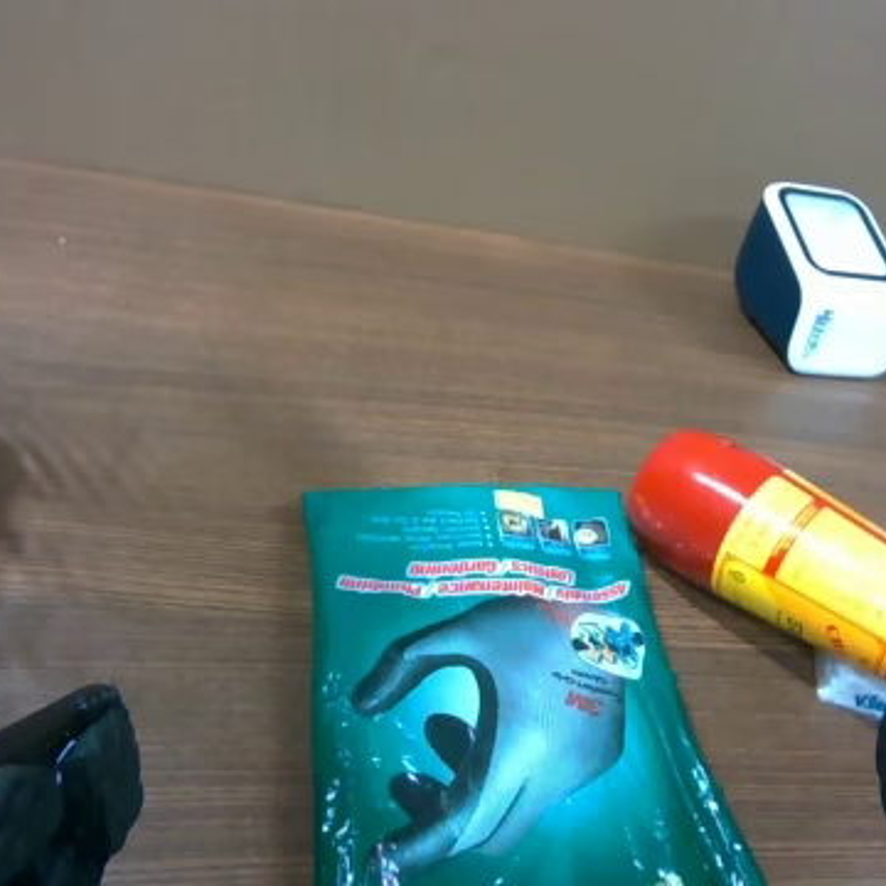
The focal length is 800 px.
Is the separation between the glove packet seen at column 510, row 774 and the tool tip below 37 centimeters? Yes
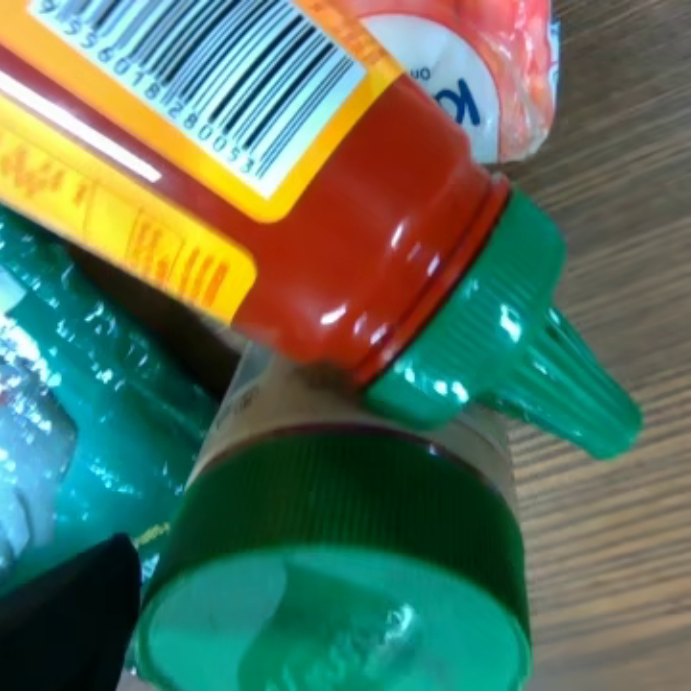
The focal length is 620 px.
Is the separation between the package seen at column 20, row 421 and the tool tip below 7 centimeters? No
